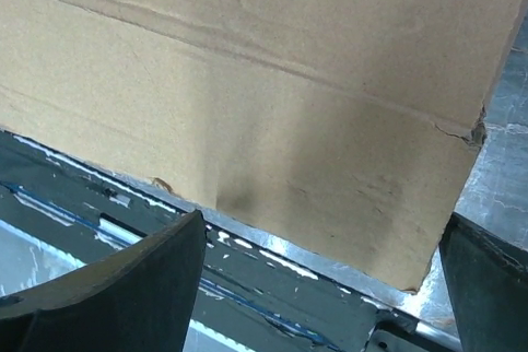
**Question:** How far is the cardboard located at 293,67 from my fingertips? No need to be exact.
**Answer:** 2 in

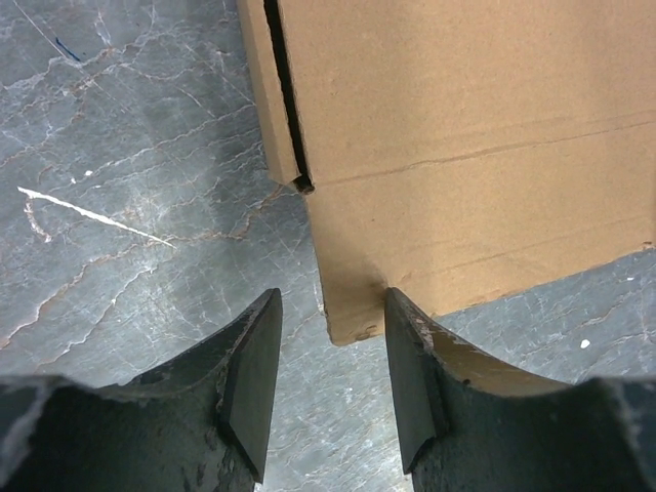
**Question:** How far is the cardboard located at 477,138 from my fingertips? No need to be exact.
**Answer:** 3 in

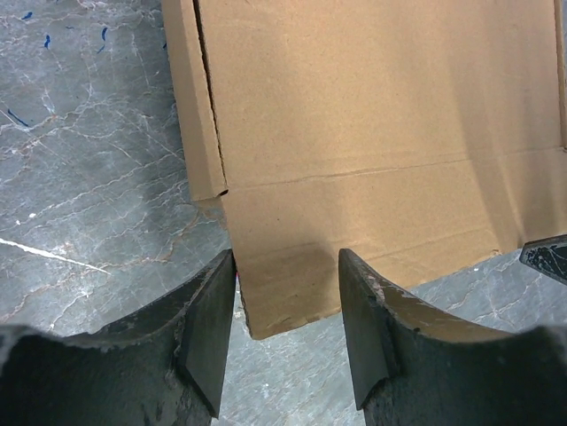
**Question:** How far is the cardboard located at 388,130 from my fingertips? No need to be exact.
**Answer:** 3 in

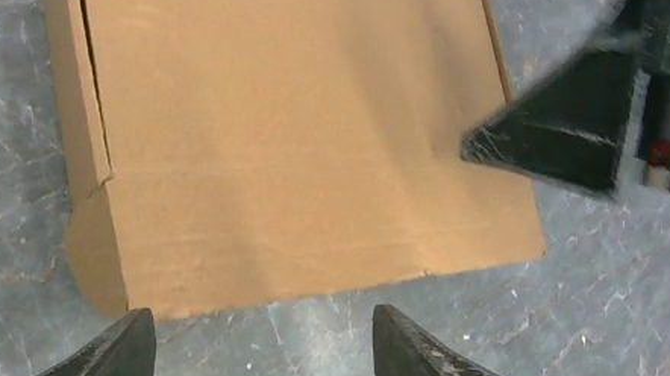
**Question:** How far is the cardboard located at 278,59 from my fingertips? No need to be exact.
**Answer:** 7 in

